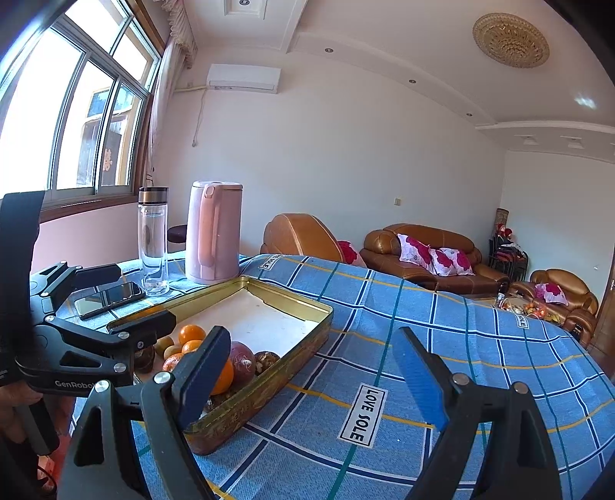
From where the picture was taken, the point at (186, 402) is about 69 mm away.
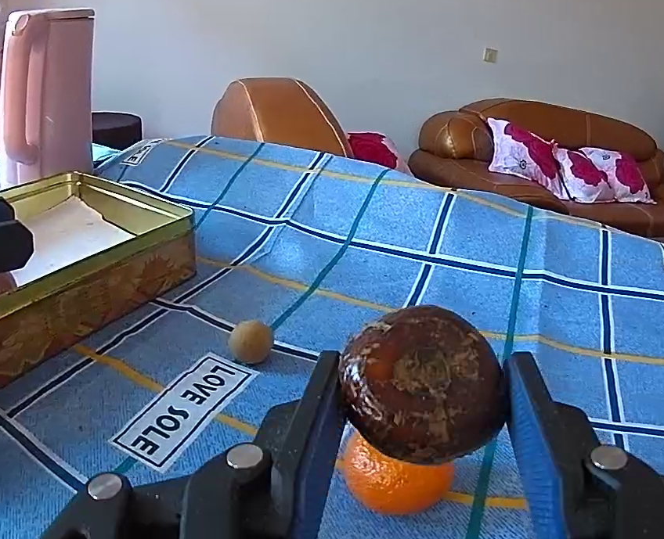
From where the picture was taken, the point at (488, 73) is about 2717 mm away.
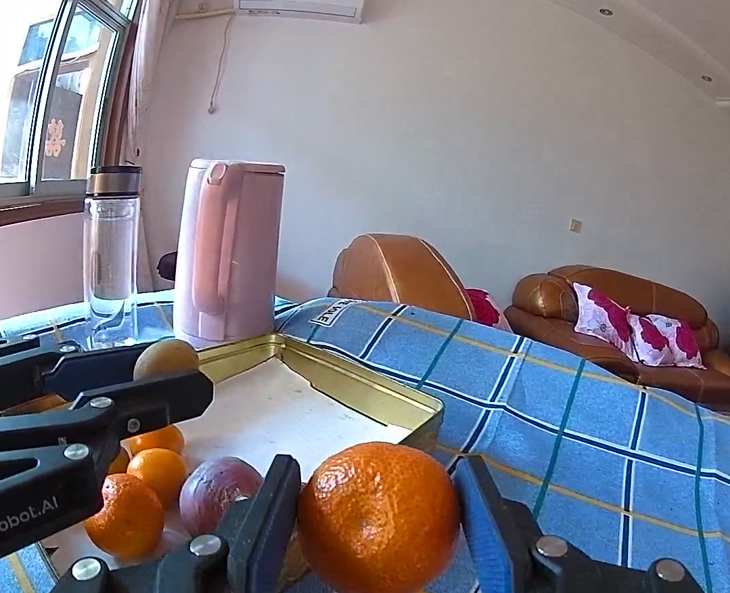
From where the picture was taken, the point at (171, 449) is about 237 mm away.
